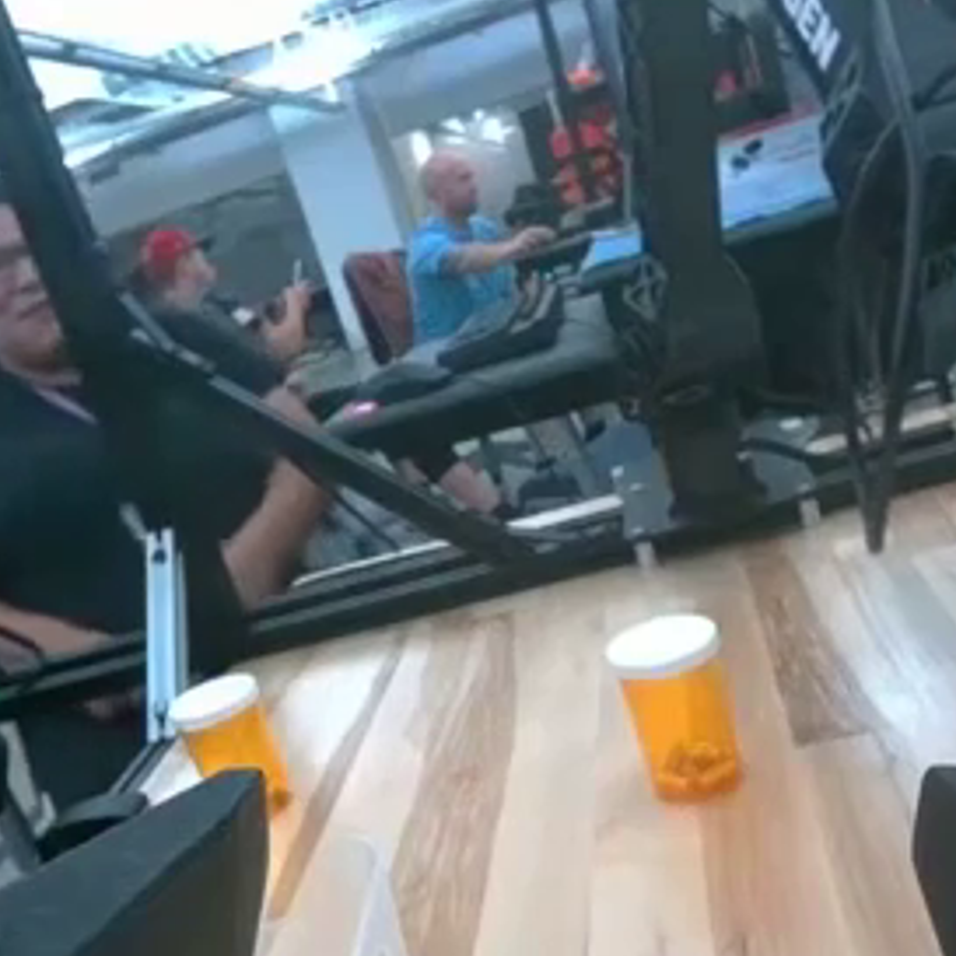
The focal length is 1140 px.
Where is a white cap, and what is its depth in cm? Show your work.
Pixel: (667, 646)
Opposite edges: (611, 664), (714, 630)
Apparent size = √((714 - 611)² + (664 - 630)²) = 108 px
Physical size ≈ 4.3 cm
Distance from the camera = focal length × physical size / apparent size = 1140 × 4.3 / 108 = 45.4 cm
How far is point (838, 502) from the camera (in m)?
0.733
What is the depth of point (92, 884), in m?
0.079
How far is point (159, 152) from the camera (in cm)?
418.1
